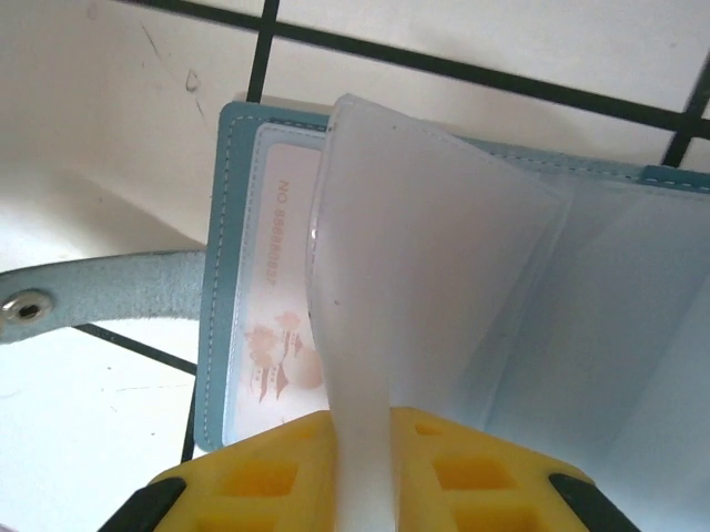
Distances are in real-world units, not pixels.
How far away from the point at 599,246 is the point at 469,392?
0.155 ft

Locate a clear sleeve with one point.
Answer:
(444, 255)

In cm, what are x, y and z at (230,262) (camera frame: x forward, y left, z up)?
(12.0, 3.4, 0.2)

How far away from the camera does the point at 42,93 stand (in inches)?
5.05

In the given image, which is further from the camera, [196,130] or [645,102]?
[196,130]

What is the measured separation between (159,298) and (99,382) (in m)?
0.043

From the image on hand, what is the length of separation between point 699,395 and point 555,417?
0.032 metres

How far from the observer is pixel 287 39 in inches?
4.29

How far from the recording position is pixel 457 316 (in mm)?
108

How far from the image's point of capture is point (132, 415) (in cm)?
14.6

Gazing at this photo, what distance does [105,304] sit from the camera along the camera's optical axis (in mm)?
132

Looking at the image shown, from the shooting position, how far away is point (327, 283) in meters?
0.112

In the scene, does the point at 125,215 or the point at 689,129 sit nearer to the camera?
the point at 689,129

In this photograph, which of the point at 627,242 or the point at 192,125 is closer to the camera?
the point at 627,242

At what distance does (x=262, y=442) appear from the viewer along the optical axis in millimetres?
75

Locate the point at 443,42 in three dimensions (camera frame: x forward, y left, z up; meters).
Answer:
(0.101, -0.021, 0.053)

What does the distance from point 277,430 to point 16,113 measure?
12.9 centimetres

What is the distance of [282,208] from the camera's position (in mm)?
115
